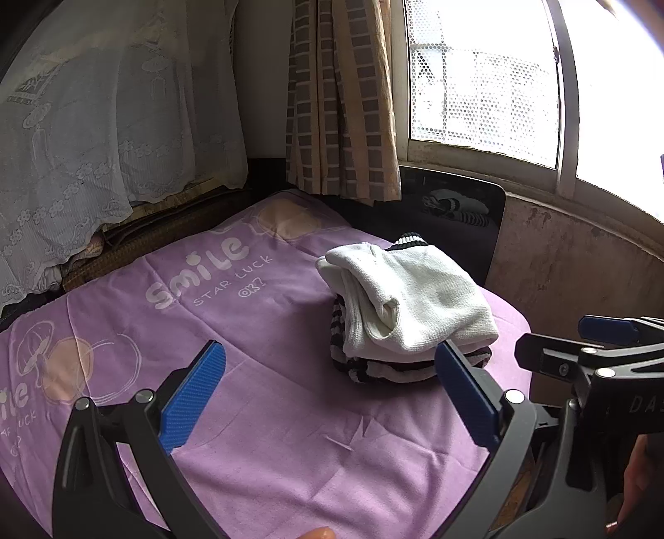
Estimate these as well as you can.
Operator: Locate the black board and estimate the distance from the camera (inches).
Robot: (457, 224), 23.4 in
Operator: How much farther from the camera is the point at (145, 154) than the point at (464, 458) in inches?
Robot: The point at (145, 154) is farther by 12.7 in.
Operator: Where in the image do you see a checked curtain, and how far from the camera (in inches)?
Robot: (340, 95), 19.8 in
